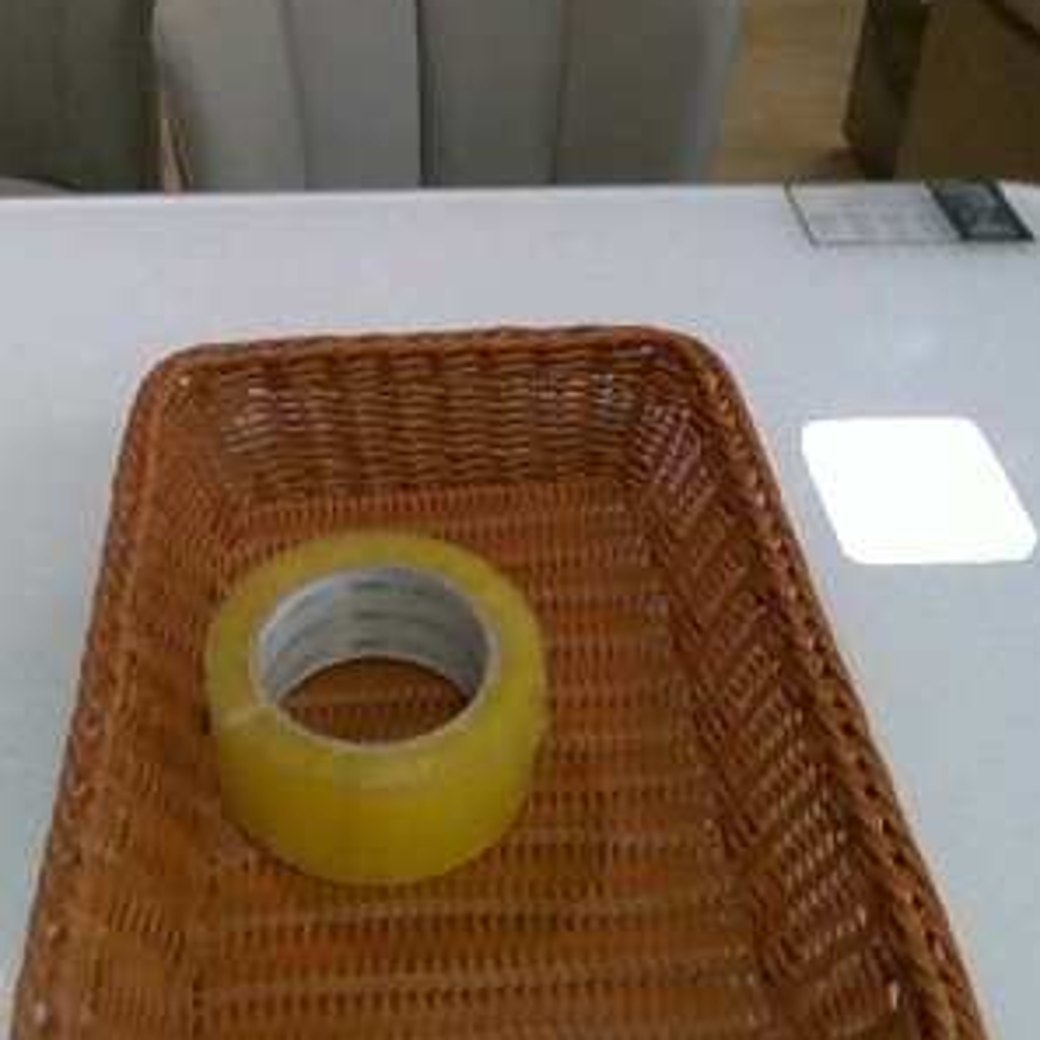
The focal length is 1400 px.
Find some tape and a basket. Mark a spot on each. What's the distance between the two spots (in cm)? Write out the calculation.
Tape: at (383, 814), depth ≈ 41.7 cm
Basket: at (695, 954), depth ≈ 42.5 cm
Difference across the image ≈ 10.6 cm
Depth difference = 42.5 − 41.7 = 0.8 cm
Total distance = √(difference across the image² + depth difference²) = √(10.6² + 0.8²) = 10.6 cm
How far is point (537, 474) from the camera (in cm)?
60.7
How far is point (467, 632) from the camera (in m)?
0.480
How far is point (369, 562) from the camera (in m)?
0.489
